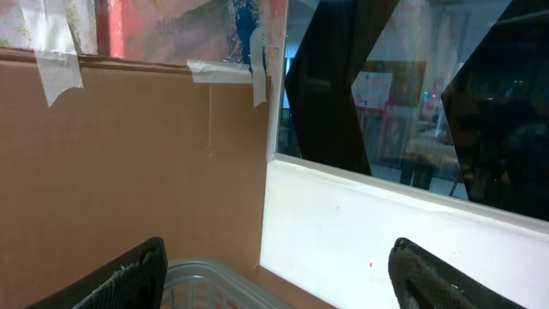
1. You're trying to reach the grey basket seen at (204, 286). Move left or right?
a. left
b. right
a
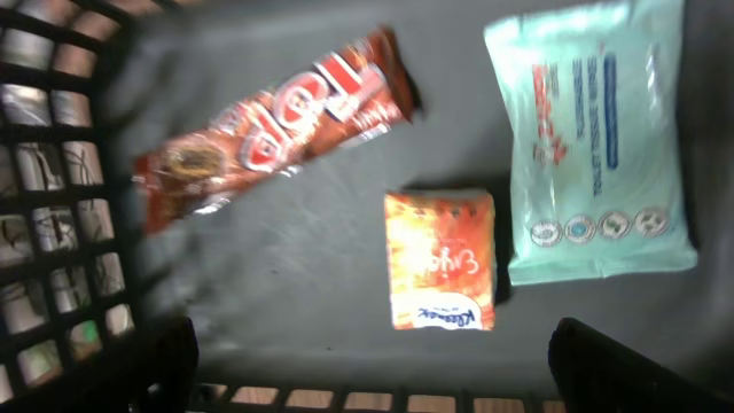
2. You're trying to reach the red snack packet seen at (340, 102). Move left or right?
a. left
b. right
a
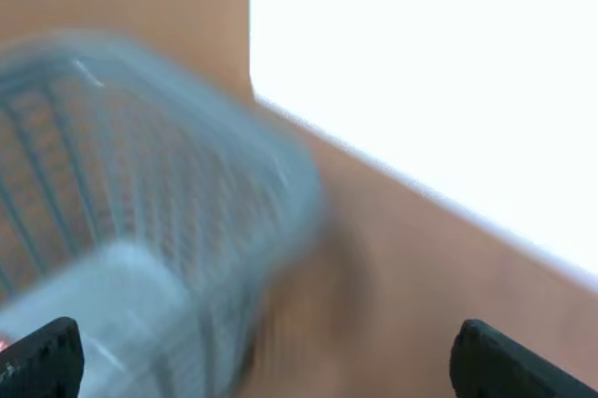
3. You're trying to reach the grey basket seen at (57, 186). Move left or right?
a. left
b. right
a
